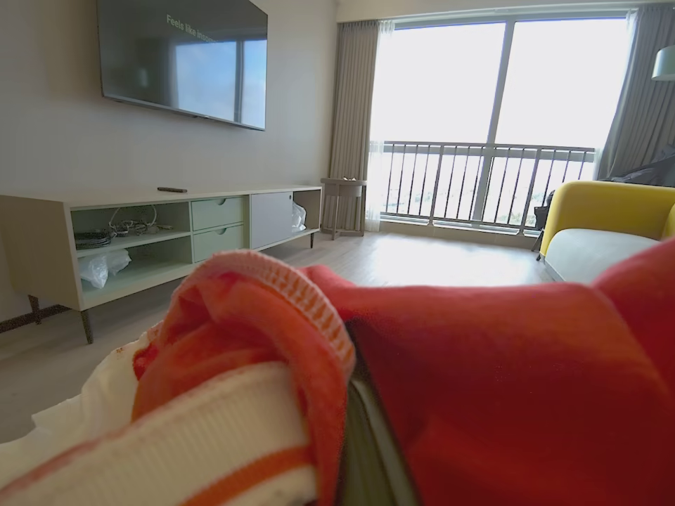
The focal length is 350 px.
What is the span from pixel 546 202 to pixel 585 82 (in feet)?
3.283

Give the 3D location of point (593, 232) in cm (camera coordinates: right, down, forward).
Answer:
(147.2, -11.5, 209.0)

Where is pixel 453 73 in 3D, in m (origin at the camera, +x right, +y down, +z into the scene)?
(1.068, -1.654, 3.265)

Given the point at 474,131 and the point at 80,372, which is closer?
the point at 80,372

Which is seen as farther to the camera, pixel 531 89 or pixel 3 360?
pixel 531 89

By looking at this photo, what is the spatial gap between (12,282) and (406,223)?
3097 mm

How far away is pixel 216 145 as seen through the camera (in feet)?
6.686

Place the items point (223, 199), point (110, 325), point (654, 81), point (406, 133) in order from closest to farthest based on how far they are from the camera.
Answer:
point (110, 325) → point (223, 199) → point (654, 81) → point (406, 133)

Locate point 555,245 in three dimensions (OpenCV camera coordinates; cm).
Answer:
(139.0, -4.5, 230.7)

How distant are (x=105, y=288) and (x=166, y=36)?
1.145 meters

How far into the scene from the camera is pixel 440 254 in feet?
9.413

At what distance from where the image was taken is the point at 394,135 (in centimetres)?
358.8

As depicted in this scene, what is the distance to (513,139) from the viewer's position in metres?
3.210

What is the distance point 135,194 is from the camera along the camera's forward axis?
1317mm

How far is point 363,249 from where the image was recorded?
2.861m

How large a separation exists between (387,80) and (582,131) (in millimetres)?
1747

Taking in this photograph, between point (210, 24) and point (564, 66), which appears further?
point (564, 66)

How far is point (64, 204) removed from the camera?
953 millimetres

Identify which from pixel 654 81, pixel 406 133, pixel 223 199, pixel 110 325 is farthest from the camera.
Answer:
pixel 406 133

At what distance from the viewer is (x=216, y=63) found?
1816mm

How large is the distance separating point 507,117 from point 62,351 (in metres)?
3.565

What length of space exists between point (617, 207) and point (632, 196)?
95mm

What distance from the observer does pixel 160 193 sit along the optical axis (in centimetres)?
142.4
